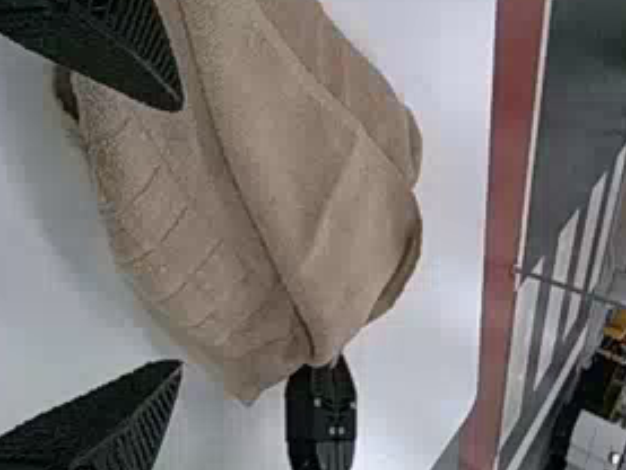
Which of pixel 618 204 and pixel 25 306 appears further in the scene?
pixel 618 204

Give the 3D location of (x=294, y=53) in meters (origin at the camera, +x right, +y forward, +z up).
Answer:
(-0.010, 0.308, 0.113)

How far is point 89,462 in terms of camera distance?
0.473 feet

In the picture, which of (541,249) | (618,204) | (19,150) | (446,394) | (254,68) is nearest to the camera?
(19,150)

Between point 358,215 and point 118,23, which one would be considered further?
point 358,215

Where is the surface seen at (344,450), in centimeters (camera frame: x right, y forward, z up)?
(2.4, 36.4, -16.1)

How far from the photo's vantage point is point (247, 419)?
1.344ft

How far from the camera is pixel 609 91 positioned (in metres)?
4.15

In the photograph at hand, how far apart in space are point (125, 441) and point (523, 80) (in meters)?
2.90

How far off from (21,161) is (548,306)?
5.13m

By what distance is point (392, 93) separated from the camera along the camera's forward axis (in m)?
0.39

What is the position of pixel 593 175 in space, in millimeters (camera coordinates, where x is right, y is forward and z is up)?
(2782, 4538, 598)

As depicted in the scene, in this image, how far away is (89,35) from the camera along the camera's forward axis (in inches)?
6.00

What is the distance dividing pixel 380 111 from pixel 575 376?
849.5 cm

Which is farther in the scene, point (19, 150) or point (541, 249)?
point (541, 249)

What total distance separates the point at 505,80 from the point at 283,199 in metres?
2.50

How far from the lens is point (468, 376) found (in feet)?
2.65

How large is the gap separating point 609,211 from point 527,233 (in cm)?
294.8

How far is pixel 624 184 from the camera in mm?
5947

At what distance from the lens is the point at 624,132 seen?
16.921ft

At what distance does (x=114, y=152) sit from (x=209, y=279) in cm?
9.2

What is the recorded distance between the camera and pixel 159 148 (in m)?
0.27

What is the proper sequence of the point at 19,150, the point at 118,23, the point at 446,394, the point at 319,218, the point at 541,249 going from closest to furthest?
the point at 118,23 < the point at 19,150 < the point at 319,218 < the point at 446,394 < the point at 541,249
